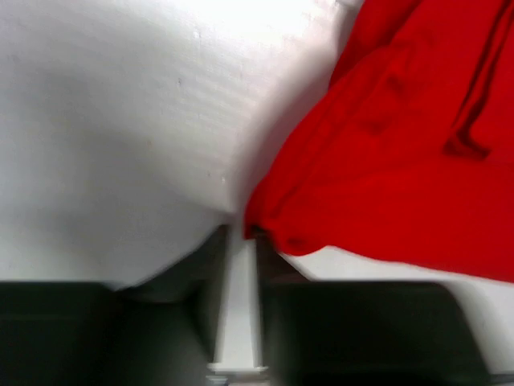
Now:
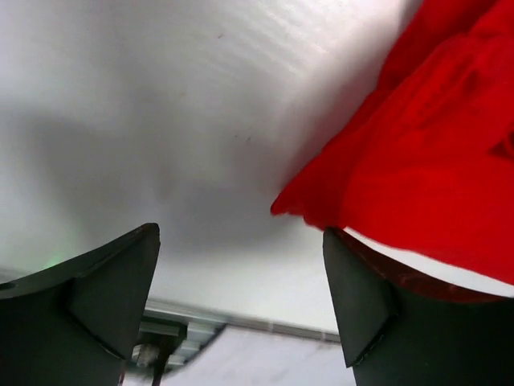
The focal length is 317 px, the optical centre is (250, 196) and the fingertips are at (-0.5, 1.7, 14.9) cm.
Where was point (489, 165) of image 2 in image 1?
[443, 164]
